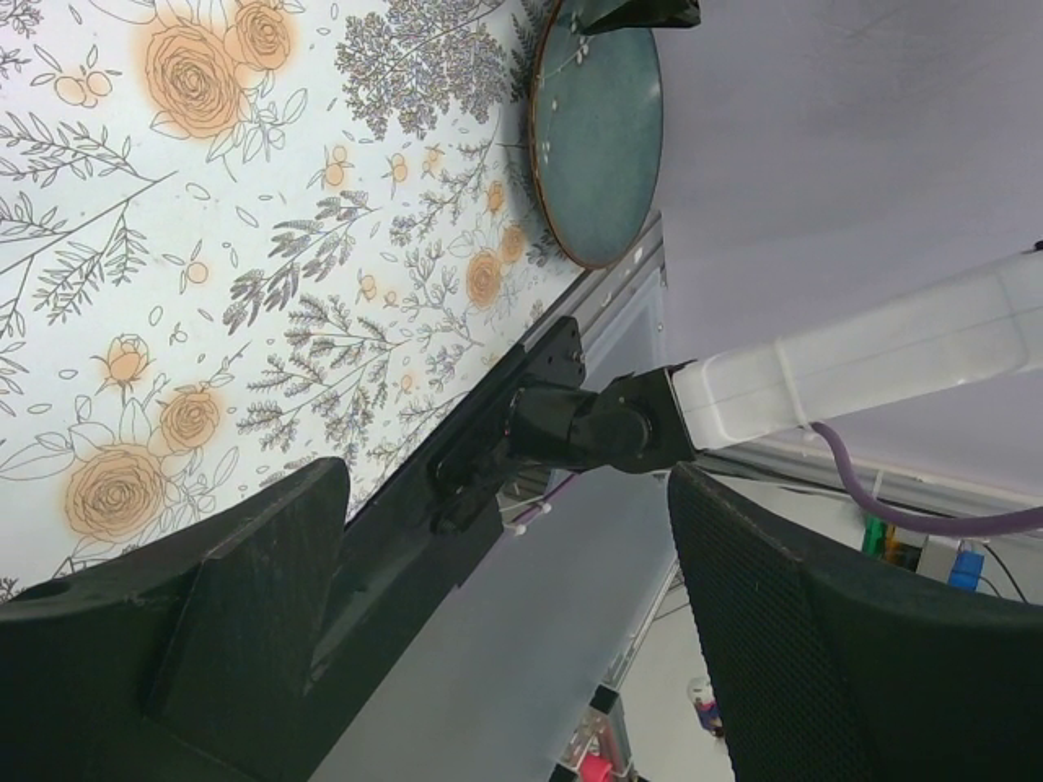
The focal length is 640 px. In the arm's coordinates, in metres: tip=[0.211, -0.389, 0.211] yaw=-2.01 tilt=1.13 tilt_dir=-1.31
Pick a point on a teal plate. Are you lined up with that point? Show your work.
Teal plate: at (595, 113)
Spot straight below the gripper: (95, 376)
Offset right in the picture ≈ 0.378 m
Offset up in the picture ≈ 0.146 m
Picture right, in the arm's axes = (cos(yaw), sin(yaw)) = (cos(-2.01), sin(-2.01)) = (-0.425, -0.905)
Picture up, in the arm's axes = (-sin(yaw), cos(yaw)) = (0.905, -0.425)
Move = offset right · picture right + offset up · picture up = 0.378 · (-0.425, -0.905) + 0.146 · (0.905, -0.425) = (-0.029, -0.404) m
Target = tip + move = (0.211, -0.389) + (-0.029, -0.404) = (0.182, -0.793) m
Distance to move = √((-0.029)² + (-0.404)²) = 0.405 m
Lined up (within 0.02 m)? 0.405 ≥ 0.02, so no
